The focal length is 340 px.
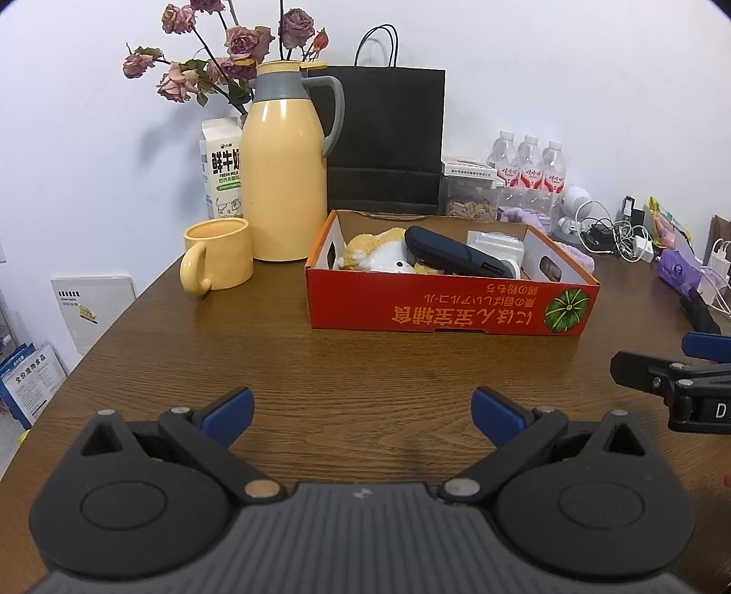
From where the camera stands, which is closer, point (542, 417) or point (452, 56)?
point (542, 417)

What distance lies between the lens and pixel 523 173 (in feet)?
2.119

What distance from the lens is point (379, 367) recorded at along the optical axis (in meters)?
0.313

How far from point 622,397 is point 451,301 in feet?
0.699

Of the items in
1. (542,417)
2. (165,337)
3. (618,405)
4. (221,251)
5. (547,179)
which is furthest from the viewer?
(547,179)

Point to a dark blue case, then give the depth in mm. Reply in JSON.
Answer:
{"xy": [457, 254], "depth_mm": 372}

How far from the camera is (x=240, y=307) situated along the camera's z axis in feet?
1.320

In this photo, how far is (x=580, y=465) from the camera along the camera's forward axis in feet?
0.190

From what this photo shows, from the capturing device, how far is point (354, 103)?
54.5cm

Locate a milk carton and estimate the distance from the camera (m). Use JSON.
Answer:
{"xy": [222, 169], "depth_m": 0.533}

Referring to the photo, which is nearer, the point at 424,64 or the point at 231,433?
the point at 231,433

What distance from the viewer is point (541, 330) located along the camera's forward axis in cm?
35.2

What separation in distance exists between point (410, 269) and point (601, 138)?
70.4 cm

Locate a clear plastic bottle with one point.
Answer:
[496,249]

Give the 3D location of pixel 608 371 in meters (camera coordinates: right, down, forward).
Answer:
(0.269, 0.073, 0.300)

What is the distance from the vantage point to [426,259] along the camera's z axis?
1.226 ft

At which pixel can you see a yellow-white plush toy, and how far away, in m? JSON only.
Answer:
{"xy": [373, 251], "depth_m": 0.403}

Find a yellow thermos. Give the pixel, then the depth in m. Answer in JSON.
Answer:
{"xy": [286, 174], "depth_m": 0.456}

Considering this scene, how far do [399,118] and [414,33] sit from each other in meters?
0.239

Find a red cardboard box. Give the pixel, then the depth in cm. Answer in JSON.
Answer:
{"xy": [439, 311], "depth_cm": 34.4}

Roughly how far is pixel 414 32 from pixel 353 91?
22.5 cm

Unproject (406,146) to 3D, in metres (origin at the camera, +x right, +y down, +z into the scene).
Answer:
(0.078, -0.289, 0.574)

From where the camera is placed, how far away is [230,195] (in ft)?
1.836
